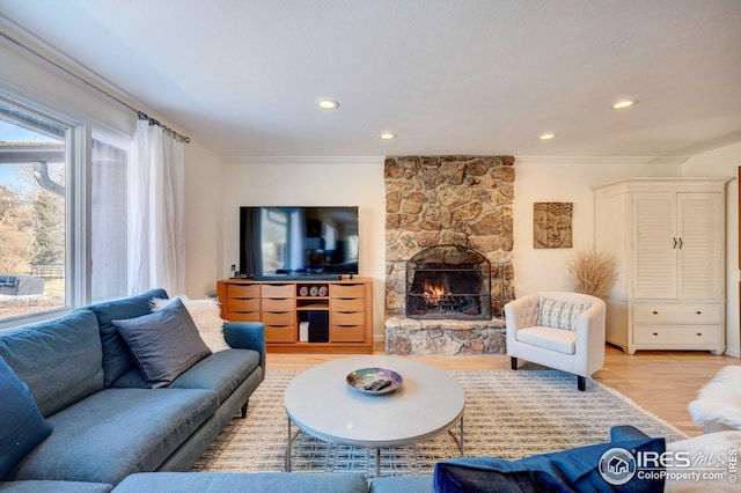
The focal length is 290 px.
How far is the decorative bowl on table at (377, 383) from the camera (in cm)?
169.0
